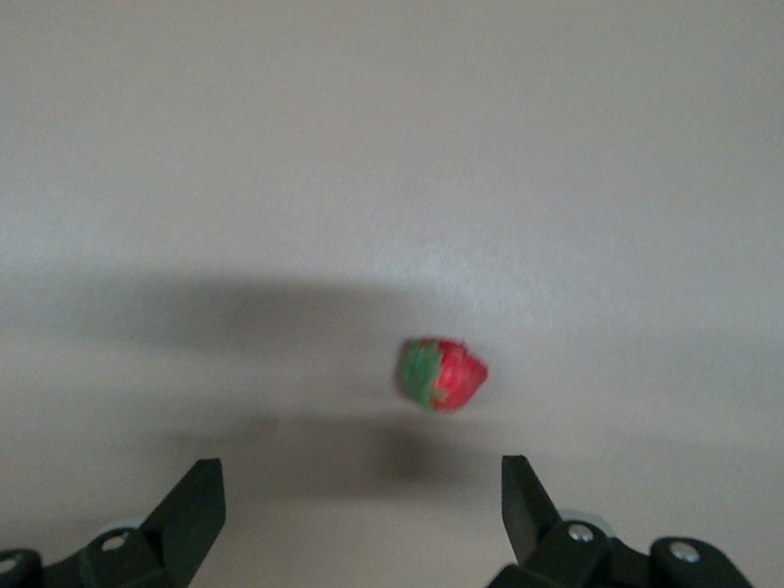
To point right at the berry at [441, 374], the image-frame shift for the gripper is up.
The camera sees the berry at [441, 374] at a depth of 19 centimeters.
Horizontally, the berry at [441, 374] is offset from the gripper to the right.
